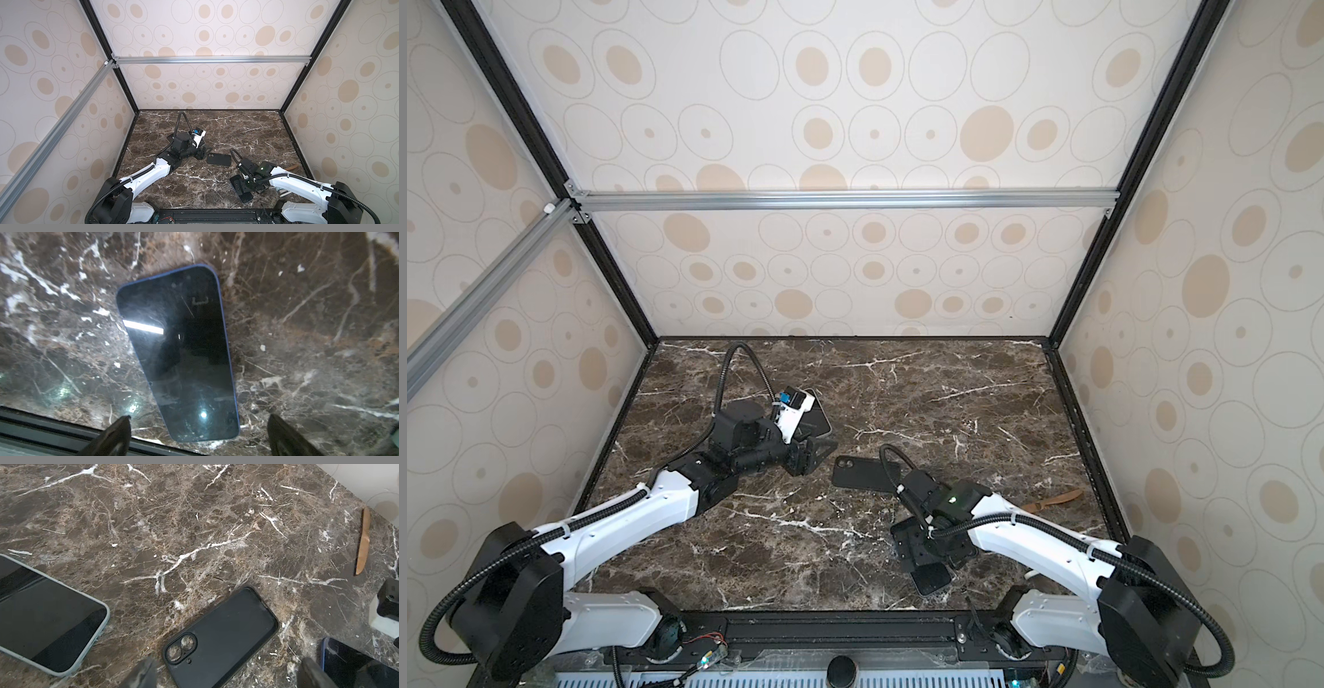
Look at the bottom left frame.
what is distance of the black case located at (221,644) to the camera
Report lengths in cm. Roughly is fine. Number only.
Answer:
27
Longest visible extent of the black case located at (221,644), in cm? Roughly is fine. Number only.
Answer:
15
